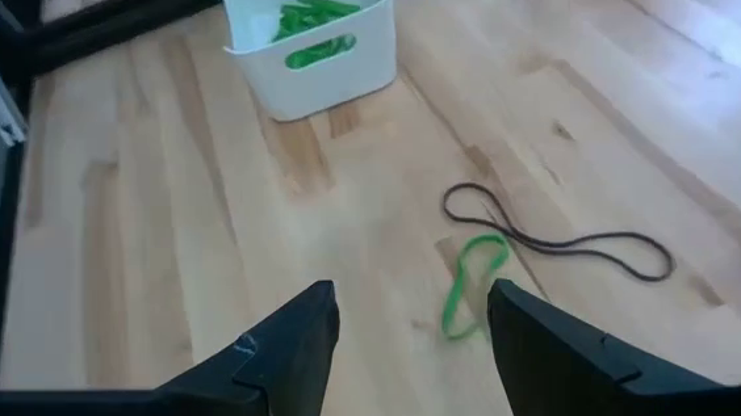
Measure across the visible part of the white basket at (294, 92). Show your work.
True size ≈ 12.7 cm
Edge pixels: (237, 58), (394, 58)
Apparent size = 394 - 237 = 157 px
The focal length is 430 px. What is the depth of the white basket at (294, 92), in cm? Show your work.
Depth = focal length × true size / apparent size = 430 × 12.7 / 157 = 34.8 cm
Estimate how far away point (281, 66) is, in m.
0.332
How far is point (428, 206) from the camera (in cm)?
31.0
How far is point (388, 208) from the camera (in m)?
0.316
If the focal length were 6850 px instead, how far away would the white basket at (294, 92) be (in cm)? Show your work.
Depth = focal length × true size / apparent size = 6850 × 12.7 / 157 = 554.1 cm
